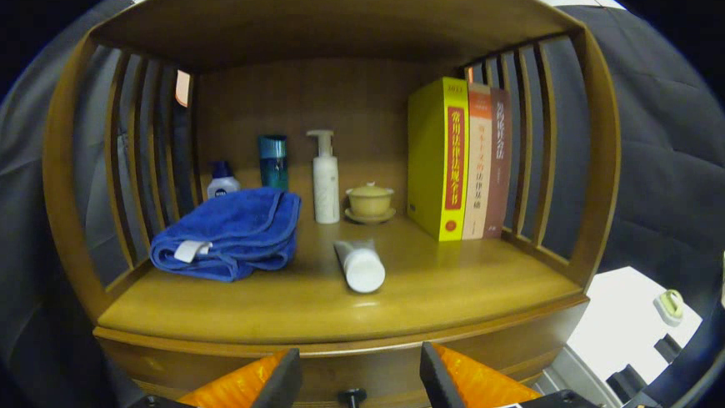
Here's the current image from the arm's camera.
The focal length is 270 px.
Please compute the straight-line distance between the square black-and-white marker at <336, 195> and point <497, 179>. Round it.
The camera can't see the square black-and-white marker from here.
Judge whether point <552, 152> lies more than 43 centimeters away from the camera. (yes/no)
no
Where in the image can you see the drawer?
<353, 376>
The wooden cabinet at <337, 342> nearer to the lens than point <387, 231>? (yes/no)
yes
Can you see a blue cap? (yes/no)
yes
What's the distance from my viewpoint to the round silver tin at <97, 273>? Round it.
This image doesn't seem to have a round silver tin in it.
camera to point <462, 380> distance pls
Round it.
about 9 centimeters
